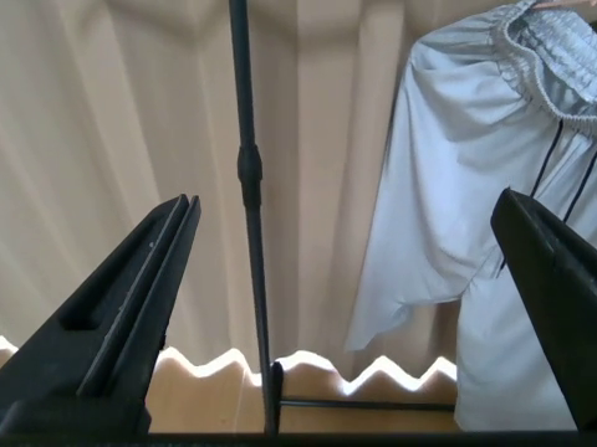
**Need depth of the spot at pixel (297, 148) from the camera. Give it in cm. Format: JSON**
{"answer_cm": 78.6}

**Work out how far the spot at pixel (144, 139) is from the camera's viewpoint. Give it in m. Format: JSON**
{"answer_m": 0.707}

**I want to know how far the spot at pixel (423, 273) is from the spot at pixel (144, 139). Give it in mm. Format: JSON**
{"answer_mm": 558}

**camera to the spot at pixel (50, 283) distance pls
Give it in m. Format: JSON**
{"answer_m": 1.031}

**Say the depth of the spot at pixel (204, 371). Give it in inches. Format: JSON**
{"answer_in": 48.2}

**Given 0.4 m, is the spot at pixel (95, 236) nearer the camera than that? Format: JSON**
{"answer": false}

